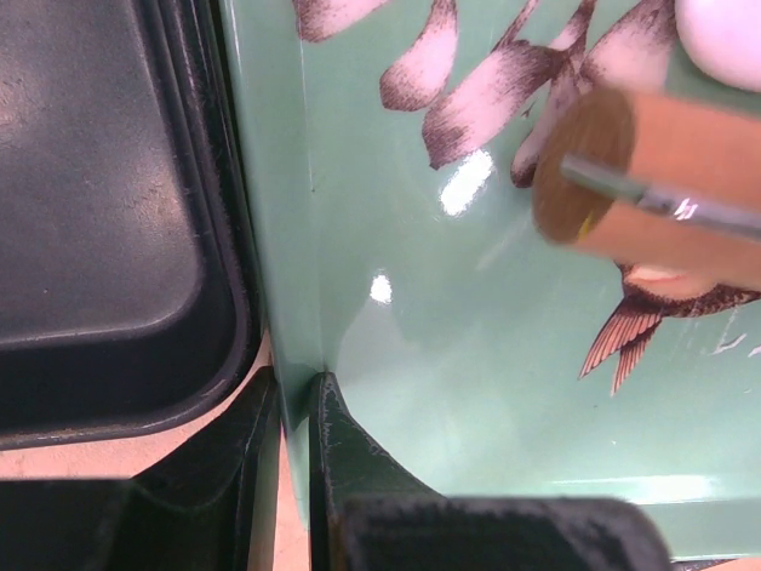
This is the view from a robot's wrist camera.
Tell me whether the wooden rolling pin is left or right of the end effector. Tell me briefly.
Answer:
Right, no doubt.
